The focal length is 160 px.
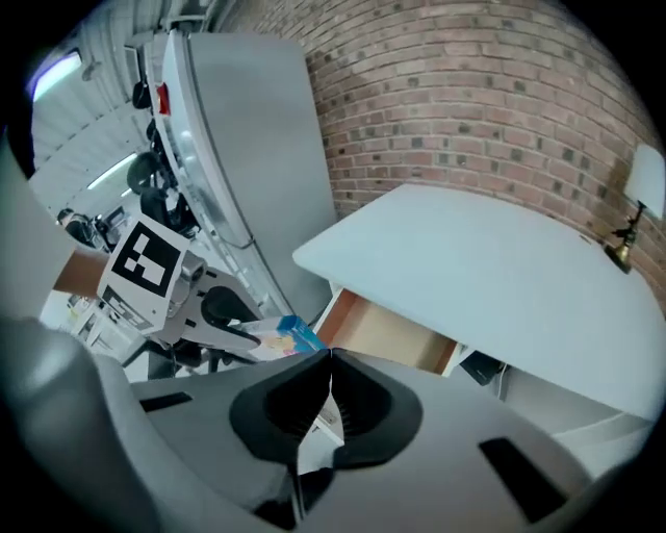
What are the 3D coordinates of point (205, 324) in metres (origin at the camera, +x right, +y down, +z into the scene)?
(-0.142, 0.057, 0.134)

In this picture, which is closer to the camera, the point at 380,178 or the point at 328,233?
the point at 328,233

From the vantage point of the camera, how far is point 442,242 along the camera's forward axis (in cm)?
26.2

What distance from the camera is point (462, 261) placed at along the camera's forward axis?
21.8 centimetres

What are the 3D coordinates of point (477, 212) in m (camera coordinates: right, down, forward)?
(0.371, -0.156, 0.319)

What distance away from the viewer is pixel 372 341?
397 millimetres

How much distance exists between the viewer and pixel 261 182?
18.15 inches

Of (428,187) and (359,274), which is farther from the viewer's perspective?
(428,187)

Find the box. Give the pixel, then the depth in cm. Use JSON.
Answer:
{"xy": [278, 336], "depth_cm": 18.0}

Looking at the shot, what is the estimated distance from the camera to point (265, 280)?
2.045 ft

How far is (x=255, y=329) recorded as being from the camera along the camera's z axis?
18.7 centimetres

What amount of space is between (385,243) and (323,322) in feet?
0.761

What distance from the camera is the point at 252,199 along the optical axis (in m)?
0.457

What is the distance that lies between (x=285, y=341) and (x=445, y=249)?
297 mm

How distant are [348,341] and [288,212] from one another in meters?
0.521

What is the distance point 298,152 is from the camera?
0.522 m

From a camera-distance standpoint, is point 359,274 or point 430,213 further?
point 430,213

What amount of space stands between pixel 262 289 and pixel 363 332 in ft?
1.826
